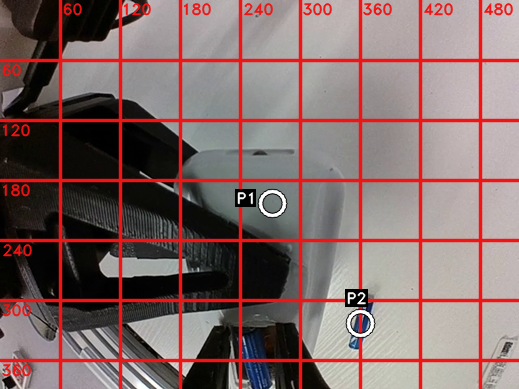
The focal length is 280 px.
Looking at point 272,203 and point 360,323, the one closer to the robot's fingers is point 272,203.
